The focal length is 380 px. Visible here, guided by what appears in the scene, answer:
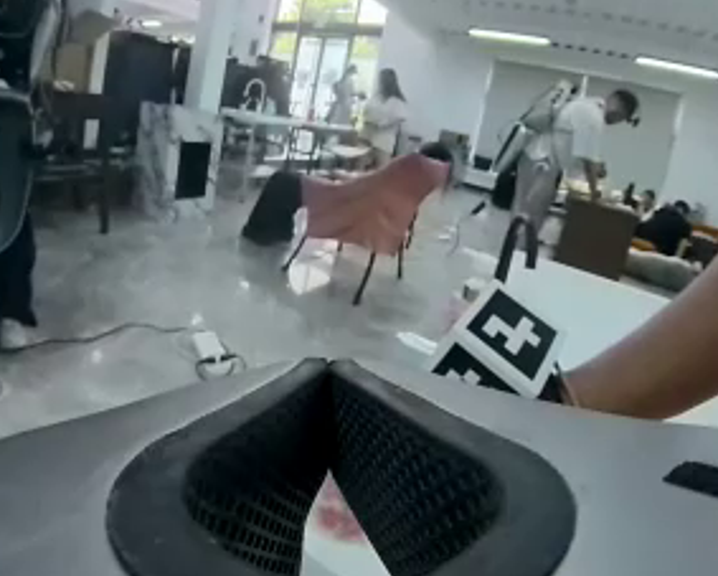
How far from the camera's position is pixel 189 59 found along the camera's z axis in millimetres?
2780

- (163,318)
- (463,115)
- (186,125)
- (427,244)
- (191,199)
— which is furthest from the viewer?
(463,115)

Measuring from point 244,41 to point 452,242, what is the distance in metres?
3.883

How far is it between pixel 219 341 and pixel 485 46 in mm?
5358

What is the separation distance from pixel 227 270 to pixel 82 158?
1431 mm

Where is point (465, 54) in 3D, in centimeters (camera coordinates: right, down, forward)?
(164.6, -328.9, 479.3)

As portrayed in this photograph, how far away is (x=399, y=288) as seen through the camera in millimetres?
2530

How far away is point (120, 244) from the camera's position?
2.050m

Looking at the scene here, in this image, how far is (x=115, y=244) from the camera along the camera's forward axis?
203.3cm

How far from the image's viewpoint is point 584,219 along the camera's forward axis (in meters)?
2.426

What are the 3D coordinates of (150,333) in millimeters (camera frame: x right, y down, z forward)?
(-848, 224, 1495)

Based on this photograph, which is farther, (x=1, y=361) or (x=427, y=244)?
(x=427, y=244)

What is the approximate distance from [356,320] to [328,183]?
76.7 cm

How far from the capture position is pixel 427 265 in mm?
3018

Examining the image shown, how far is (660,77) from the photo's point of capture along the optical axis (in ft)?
13.372

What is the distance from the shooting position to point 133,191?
8.540 ft

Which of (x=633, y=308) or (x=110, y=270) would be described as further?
(x=110, y=270)

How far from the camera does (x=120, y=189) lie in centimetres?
264.0

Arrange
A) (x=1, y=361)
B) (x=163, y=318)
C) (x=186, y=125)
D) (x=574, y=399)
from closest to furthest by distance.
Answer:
(x=574, y=399), (x=1, y=361), (x=163, y=318), (x=186, y=125)

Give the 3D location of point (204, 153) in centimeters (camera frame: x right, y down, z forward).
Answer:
(-113.7, -94.9, 253.1)

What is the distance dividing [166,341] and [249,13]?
189.74 inches

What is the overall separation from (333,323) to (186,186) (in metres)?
1.533

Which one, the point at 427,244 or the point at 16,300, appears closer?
the point at 16,300
